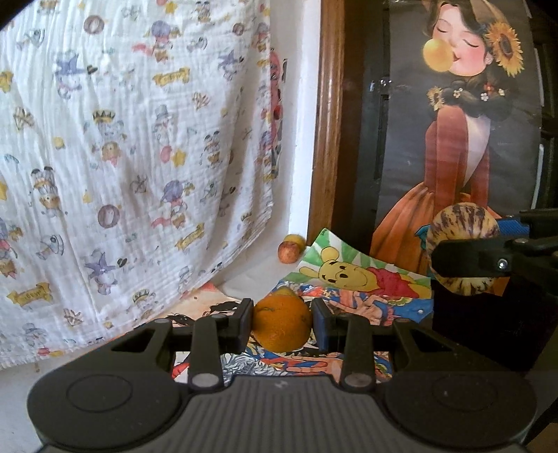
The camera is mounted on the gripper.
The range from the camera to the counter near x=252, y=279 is 26.0 inches.
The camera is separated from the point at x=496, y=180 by 25.6 inches.
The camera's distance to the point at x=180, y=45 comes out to 13.7 inches.
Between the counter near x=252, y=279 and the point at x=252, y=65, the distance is 20.9 inches.
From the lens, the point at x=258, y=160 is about 23.7 inches away.
